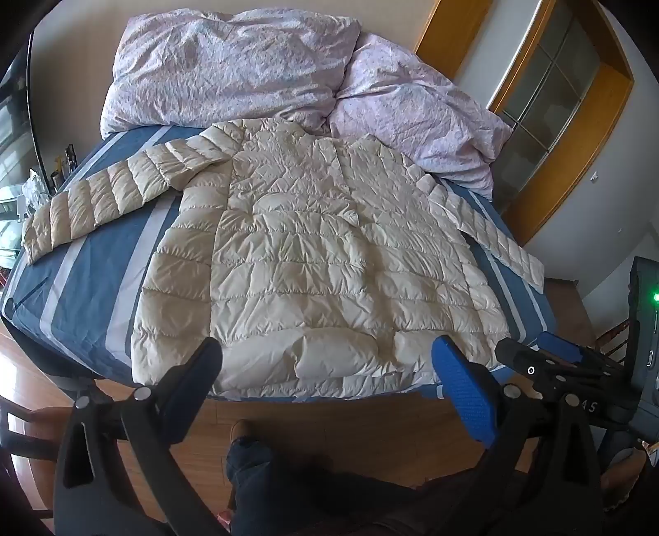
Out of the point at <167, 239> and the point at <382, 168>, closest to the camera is the point at <167, 239>.
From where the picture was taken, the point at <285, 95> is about 508 mm away.
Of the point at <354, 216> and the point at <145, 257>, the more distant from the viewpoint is the point at <354, 216>.
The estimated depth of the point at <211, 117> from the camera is 480 mm.
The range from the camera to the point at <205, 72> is 408 mm.
